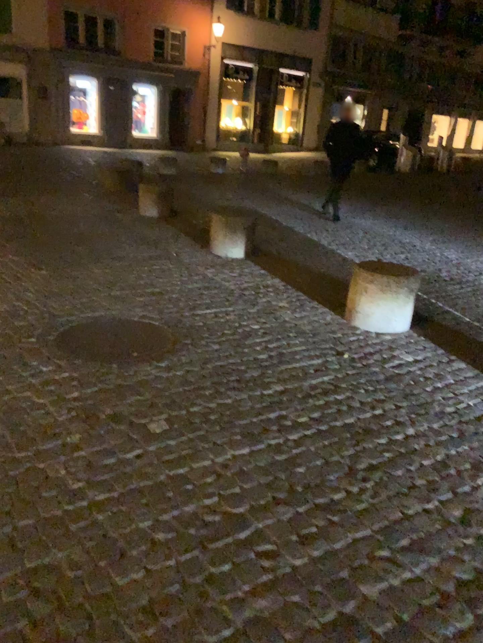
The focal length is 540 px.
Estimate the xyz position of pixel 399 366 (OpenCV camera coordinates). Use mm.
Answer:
(1011, 332, 3398)

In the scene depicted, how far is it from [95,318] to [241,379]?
1.23 m

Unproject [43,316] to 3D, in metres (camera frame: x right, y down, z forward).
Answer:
(-1.34, 0.01, 3.62)

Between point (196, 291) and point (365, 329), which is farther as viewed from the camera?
point (196, 291)

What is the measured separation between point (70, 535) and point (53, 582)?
0.63ft

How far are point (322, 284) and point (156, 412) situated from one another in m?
2.67

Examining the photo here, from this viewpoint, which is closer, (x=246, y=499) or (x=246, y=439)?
(x=246, y=499)

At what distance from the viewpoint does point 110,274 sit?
468 cm

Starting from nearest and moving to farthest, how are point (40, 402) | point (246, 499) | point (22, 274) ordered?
point (246, 499)
point (40, 402)
point (22, 274)

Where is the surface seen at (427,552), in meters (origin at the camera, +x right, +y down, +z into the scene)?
(0.66, 0.84, 1.88)

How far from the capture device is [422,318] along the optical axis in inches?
166

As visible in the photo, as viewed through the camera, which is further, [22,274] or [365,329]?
[22,274]

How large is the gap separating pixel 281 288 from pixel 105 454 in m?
2.83

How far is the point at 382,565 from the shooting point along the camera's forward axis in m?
1.80

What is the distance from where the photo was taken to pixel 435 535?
77.6 inches

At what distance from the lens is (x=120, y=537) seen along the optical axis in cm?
181

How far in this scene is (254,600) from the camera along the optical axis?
1624 mm

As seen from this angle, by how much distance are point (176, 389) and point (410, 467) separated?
122 cm

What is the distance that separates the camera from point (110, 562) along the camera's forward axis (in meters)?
1.71

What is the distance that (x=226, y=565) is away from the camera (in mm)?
1740

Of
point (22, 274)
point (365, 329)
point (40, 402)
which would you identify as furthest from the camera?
point (22, 274)

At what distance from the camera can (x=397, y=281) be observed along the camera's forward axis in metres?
3.84

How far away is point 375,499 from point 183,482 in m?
0.76
